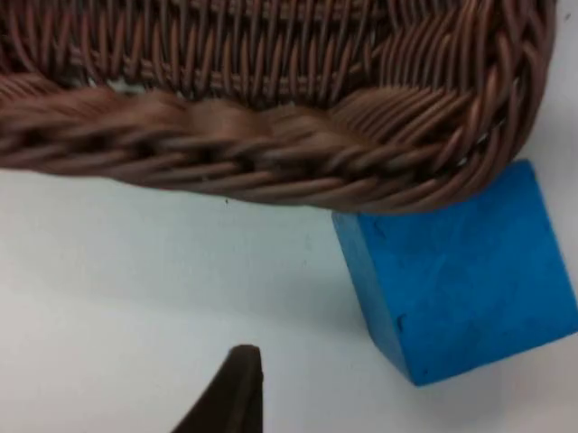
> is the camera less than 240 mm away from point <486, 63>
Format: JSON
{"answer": true}
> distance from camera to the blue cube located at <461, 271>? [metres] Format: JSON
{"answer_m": 0.147}
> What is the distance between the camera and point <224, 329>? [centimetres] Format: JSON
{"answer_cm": 19.0}
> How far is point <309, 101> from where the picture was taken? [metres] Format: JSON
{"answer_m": 0.178}
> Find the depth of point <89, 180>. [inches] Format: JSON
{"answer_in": 7.3}
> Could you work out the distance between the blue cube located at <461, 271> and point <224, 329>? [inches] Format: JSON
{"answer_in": 3.3}
